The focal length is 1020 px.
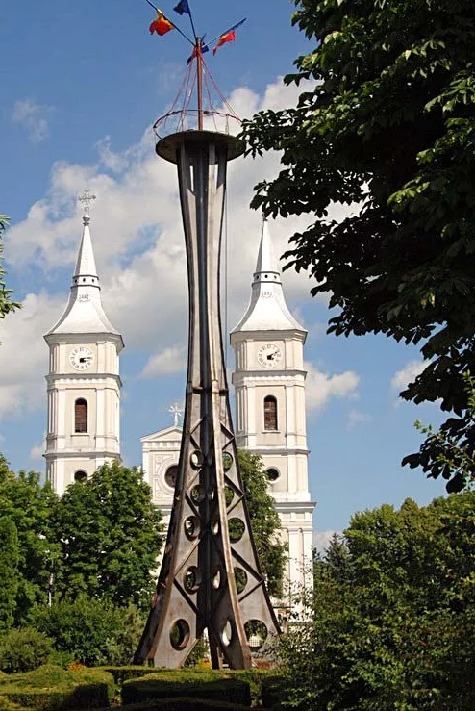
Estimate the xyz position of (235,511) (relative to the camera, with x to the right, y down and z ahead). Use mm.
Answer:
(-55, 3394, 22384)

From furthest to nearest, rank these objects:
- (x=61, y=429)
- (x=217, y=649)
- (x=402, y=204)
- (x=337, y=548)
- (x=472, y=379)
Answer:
(x=61, y=429), (x=217, y=649), (x=337, y=548), (x=402, y=204), (x=472, y=379)

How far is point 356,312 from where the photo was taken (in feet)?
34.3

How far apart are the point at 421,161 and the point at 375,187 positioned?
1.22m

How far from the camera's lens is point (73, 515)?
50948mm

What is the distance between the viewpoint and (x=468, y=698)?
6602 mm

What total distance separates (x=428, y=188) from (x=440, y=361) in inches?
57.9

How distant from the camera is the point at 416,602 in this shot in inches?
305

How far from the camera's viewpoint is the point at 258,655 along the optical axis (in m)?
21.7

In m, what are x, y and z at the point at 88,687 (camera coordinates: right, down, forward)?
(-2.74, 6.11, 18.87)

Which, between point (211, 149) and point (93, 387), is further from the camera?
point (93, 387)

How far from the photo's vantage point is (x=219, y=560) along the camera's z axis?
21.7 meters

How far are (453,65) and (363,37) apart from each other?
36.8 inches

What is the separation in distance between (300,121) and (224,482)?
12883 mm

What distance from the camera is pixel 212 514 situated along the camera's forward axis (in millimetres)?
21961

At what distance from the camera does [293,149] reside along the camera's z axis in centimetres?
1001

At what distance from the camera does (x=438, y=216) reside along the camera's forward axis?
328 inches

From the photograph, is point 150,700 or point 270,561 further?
point 270,561

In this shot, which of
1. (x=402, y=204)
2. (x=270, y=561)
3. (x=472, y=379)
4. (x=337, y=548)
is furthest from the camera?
(x=270, y=561)

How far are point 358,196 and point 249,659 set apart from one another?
42.7ft

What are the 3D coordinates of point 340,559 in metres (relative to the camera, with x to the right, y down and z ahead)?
(1.27, 2.50, 12.67)

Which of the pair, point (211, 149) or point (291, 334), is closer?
point (211, 149)

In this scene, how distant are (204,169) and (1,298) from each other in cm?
1259
